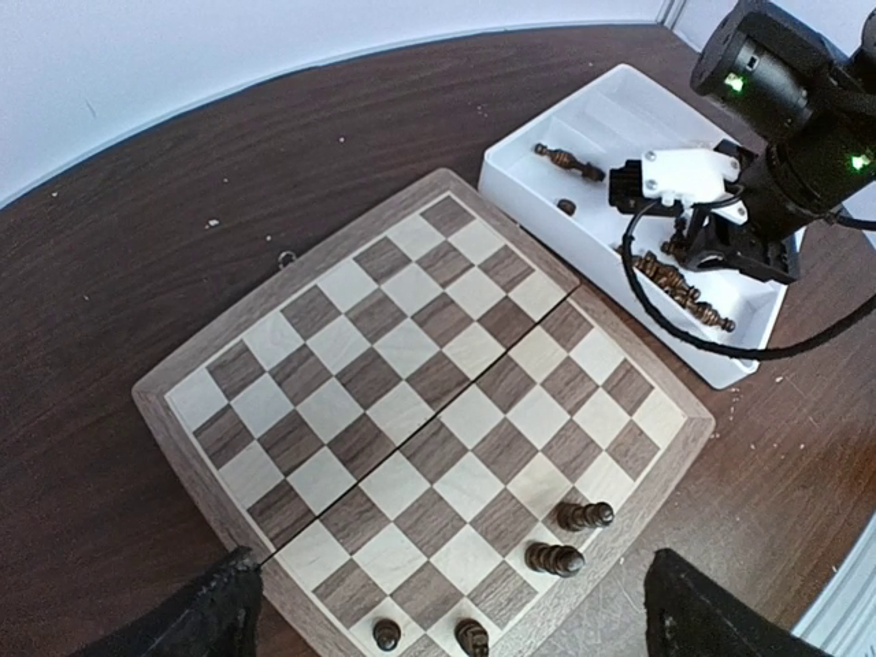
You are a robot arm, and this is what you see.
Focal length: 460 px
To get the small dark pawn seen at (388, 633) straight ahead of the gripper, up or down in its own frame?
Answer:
down
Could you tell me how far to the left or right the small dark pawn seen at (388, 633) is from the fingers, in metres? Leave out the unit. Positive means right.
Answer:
-0.034
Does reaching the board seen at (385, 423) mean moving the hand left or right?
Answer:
left
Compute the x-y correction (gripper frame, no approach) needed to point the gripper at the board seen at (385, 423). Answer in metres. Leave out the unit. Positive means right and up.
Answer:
[-0.041, -0.066]
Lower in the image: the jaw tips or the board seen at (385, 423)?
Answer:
the jaw tips
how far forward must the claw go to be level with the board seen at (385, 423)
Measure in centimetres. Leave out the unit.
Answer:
15.9
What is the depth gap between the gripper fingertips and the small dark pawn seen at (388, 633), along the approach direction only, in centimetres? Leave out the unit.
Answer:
6.3
